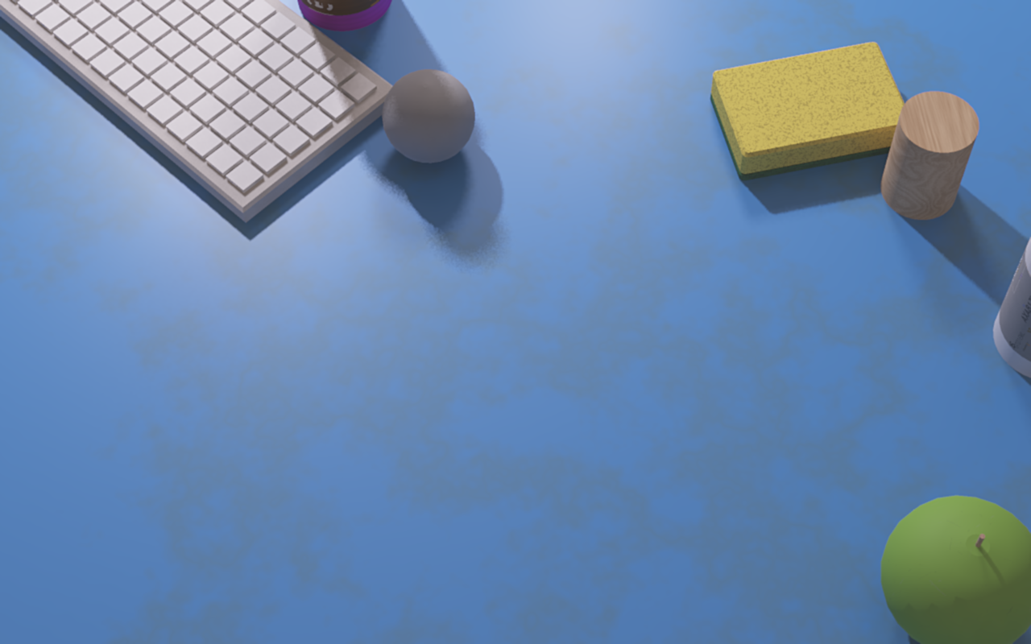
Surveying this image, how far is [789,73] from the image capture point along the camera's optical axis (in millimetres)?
1011

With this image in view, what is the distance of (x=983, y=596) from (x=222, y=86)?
55.3 cm

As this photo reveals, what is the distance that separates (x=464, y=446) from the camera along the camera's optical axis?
2.978ft

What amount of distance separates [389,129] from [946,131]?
0.33m

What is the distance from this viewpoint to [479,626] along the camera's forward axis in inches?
33.51

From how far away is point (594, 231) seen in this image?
0.98 m

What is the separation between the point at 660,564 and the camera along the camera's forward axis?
867 mm

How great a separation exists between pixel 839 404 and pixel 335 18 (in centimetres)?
41.3

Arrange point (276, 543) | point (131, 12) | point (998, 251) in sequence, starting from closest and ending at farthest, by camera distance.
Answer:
point (276, 543) < point (998, 251) < point (131, 12)

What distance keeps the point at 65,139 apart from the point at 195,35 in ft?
0.35

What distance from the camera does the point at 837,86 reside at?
1005mm

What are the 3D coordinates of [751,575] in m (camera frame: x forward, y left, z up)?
(0.863, -0.125, -0.134)

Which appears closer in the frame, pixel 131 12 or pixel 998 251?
pixel 998 251

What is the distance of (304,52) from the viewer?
1.04 meters

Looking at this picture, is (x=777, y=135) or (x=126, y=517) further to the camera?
(x=777, y=135)

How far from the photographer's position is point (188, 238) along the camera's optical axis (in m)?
0.99

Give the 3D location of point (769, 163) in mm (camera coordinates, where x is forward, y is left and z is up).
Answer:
(989, -154, 96)
